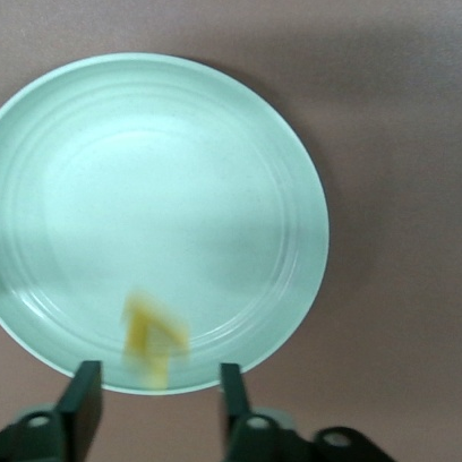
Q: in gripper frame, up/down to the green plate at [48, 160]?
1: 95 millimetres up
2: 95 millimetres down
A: 1
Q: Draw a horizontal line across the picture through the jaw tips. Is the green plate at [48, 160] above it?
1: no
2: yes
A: 2
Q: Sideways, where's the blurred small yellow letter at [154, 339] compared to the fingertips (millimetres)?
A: 11 millimetres to the left
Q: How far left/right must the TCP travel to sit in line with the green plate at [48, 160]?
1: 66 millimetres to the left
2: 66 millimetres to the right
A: 1
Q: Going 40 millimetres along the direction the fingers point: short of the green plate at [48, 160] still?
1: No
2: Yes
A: 2
